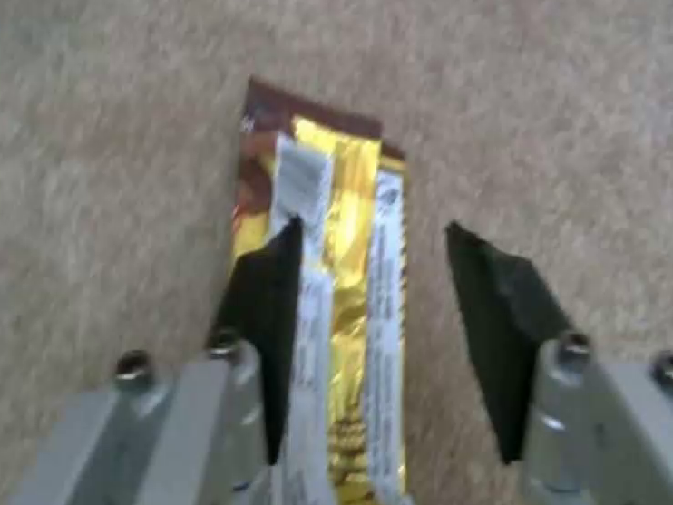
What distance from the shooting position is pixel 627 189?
0.709 feet

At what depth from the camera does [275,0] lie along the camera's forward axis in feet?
0.772

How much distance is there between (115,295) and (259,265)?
0.086 m

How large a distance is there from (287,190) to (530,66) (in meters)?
0.158

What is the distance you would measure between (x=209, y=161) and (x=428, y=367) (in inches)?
4.36

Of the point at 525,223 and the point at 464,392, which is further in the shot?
the point at 525,223

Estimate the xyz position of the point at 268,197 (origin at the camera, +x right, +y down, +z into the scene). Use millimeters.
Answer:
(-25, -15, 165)

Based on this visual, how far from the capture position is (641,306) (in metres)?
0.189

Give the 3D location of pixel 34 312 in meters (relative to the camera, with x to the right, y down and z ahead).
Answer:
(-0.105, 0.016, 0.154)

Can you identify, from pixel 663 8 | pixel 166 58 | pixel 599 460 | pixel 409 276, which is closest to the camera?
pixel 599 460

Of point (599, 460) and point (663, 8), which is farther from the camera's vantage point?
point (663, 8)

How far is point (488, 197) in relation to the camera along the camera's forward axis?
202mm

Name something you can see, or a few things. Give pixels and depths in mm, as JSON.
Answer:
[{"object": "wrapper", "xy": [334, 228], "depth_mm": 168}]

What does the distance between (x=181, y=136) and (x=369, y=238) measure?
89 mm

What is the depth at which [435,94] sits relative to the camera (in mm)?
223

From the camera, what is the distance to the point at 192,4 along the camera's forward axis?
226mm

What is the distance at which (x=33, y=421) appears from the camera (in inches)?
5.52

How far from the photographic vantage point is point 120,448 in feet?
0.241
